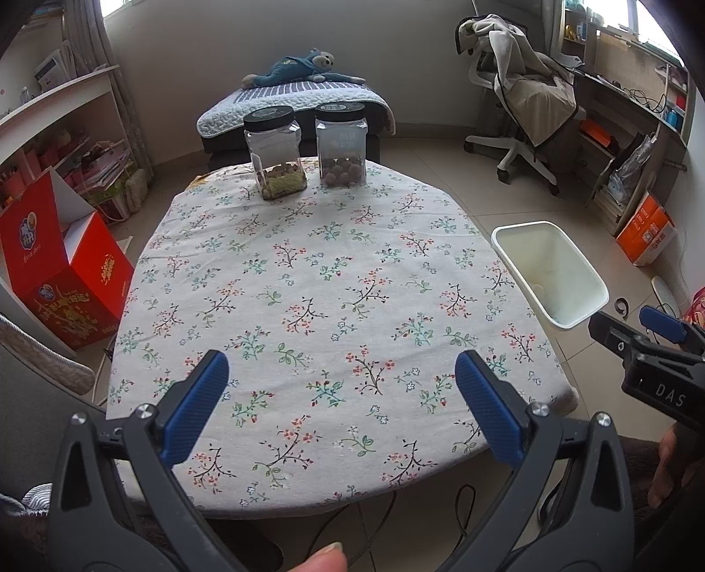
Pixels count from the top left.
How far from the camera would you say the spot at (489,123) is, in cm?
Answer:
Roughly 125.5 centimeters
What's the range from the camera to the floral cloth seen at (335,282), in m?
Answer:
Roughly 0.364 meters
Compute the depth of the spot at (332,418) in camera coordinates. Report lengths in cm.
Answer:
Roughly 24.9 centimeters
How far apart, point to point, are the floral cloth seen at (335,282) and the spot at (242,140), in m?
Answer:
Roughly 0.603 meters
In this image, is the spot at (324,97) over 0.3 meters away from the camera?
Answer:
Yes
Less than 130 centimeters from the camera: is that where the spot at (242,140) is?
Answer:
Yes
